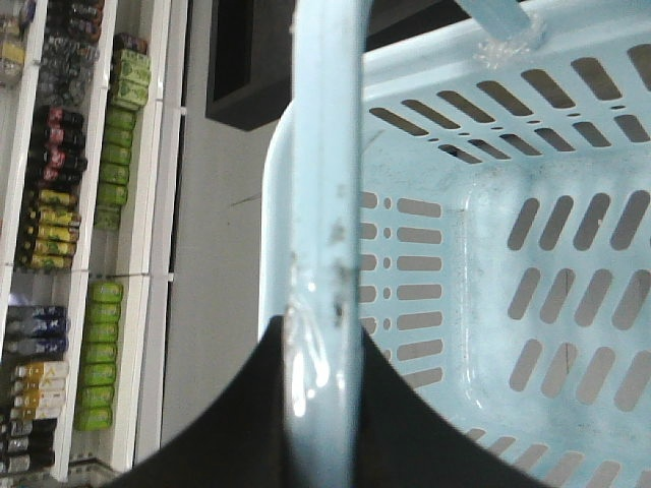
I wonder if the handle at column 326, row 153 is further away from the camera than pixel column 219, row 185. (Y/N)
N
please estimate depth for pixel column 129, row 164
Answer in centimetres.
257.6
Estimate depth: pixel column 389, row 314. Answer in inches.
11.0
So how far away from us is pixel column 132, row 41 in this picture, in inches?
100.5
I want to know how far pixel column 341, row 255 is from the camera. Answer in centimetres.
8.1
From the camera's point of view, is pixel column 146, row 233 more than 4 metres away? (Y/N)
N
